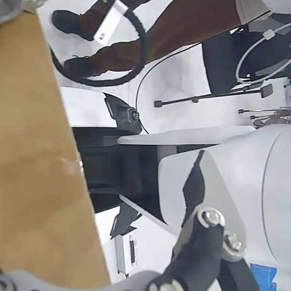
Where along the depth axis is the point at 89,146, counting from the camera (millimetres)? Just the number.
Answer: 804
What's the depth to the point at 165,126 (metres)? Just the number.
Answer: 1.83
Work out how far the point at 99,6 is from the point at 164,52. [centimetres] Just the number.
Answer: 41
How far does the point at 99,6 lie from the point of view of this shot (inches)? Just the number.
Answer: 40
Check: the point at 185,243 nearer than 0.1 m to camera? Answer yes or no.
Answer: yes
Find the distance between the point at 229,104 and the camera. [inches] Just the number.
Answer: 108
